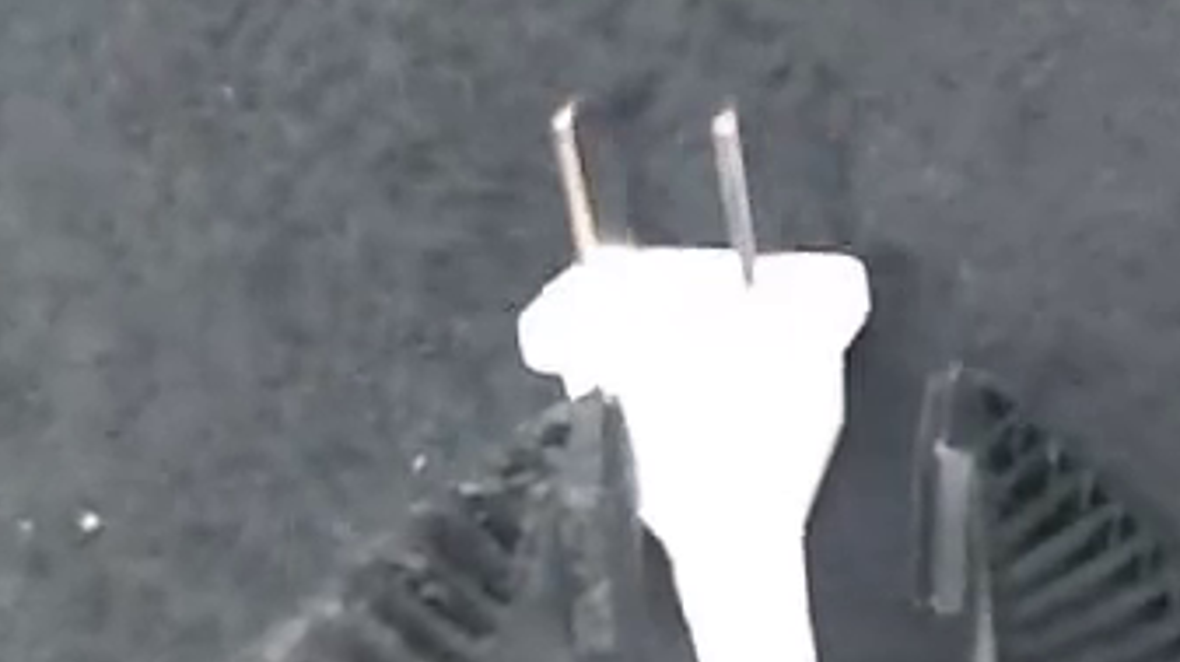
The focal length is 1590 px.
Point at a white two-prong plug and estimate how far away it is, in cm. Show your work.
Pixel: (719, 341)
Endpoints: (560, 381), (841, 421)
Apparent span = √((841 − 560)² + (421 − 381)²) = 284 px
True span ≈ 2.1 cm
Depth = focal length × true span ÷ apparent span = 1590 × 2.1 ÷ 284 = 11.8 cm
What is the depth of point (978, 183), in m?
0.120
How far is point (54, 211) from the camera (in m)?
0.117
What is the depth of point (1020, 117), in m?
0.119
